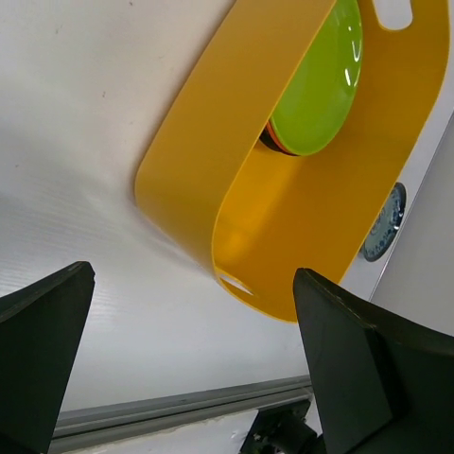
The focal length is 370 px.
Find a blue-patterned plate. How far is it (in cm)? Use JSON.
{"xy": [386, 227], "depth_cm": 70.6}
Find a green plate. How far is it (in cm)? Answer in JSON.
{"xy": [312, 109], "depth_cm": 34.8}
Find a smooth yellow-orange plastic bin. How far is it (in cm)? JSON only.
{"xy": [257, 213], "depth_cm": 42.4}
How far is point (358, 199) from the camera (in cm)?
38.2
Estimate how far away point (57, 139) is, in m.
0.25
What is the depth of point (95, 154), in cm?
27.5
